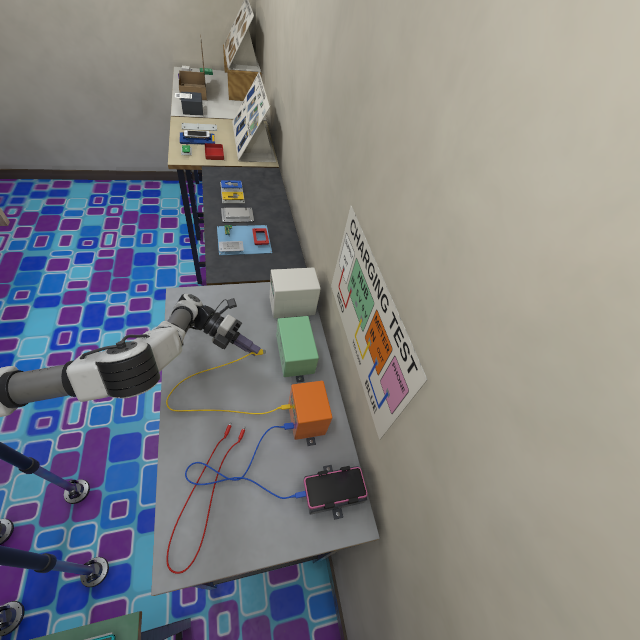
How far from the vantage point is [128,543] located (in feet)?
4.839

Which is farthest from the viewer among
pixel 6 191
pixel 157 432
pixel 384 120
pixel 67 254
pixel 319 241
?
pixel 6 191

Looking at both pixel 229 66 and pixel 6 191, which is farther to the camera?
pixel 6 191

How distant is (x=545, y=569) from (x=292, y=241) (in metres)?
1.298

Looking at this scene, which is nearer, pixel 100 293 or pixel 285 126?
pixel 285 126

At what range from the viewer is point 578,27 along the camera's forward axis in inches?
12.48

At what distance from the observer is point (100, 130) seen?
2634mm

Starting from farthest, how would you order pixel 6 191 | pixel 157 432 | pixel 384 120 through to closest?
pixel 6 191 → pixel 157 432 → pixel 384 120

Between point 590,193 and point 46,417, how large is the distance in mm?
2191

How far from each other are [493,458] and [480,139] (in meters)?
0.411

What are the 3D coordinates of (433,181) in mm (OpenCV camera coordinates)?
(175, -214, 551)

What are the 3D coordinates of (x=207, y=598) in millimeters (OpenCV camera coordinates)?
(-443, 1097, 1404)

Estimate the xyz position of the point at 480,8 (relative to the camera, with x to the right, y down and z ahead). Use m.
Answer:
(0.192, -0.374, 0.427)

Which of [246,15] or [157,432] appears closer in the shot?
[157,432]

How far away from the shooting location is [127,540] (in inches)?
58.29

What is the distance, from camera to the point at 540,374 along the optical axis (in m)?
0.388

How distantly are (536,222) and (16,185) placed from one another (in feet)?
11.751

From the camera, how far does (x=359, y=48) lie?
0.777 m

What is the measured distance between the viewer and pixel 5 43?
2157mm

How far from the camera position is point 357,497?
34.17 inches

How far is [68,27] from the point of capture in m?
2.160

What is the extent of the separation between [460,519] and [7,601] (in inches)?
68.22

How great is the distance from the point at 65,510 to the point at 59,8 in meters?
2.733
